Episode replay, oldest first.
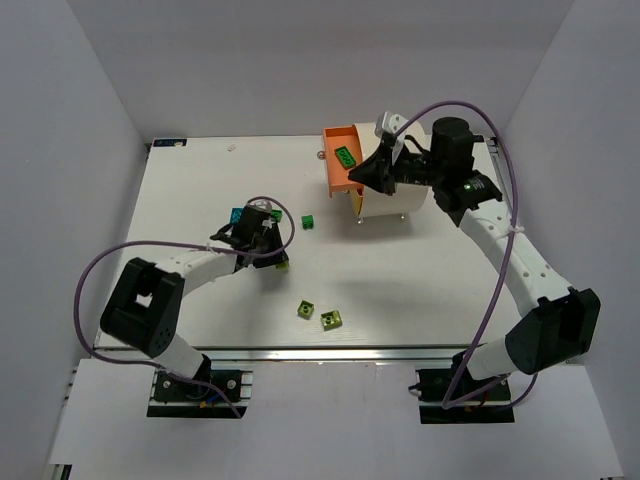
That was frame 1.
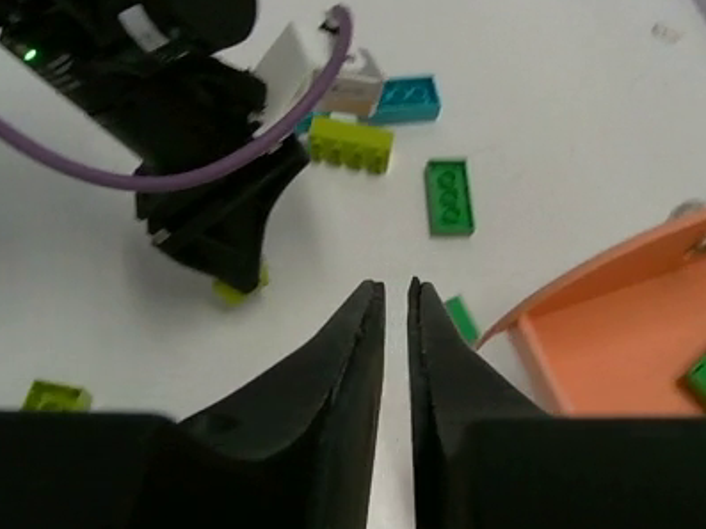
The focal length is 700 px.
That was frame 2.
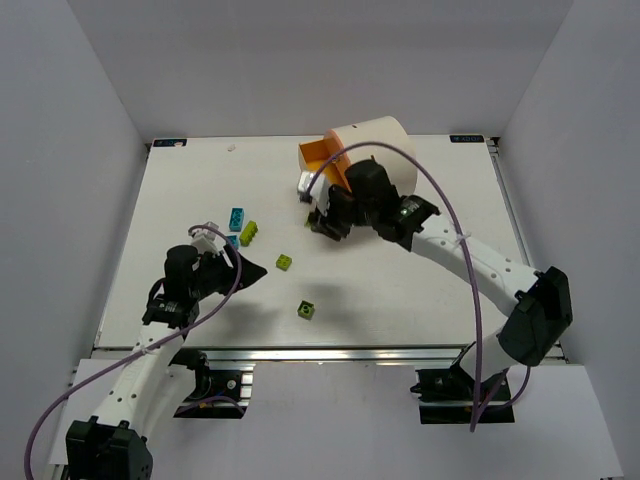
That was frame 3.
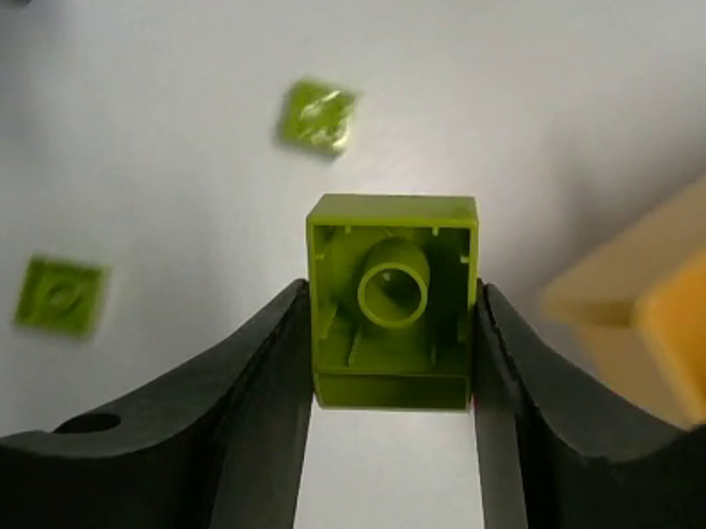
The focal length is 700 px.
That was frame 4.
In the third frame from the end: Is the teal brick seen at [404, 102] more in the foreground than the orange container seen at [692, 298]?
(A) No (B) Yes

(A) No

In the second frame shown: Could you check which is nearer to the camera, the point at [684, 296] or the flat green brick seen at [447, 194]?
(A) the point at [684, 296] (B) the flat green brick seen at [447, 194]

(A) the point at [684, 296]

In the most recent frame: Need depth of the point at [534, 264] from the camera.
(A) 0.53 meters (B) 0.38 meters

(B) 0.38 meters

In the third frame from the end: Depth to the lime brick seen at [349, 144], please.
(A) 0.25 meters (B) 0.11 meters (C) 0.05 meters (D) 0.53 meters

(D) 0.53 meters

